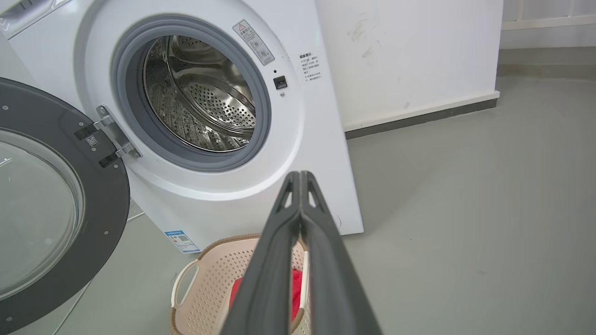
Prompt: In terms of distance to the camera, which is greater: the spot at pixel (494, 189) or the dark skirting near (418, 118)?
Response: the dark skirting near (418, 118)

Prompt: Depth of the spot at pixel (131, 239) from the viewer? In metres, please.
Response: 1.029 metres

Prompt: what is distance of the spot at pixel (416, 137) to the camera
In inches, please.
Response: 39.4 inches

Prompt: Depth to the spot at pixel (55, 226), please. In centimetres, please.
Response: 44.8 centimetres

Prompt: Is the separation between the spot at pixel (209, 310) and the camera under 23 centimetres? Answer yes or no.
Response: no

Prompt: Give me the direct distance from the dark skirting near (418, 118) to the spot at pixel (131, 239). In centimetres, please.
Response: 142.4 centimetres

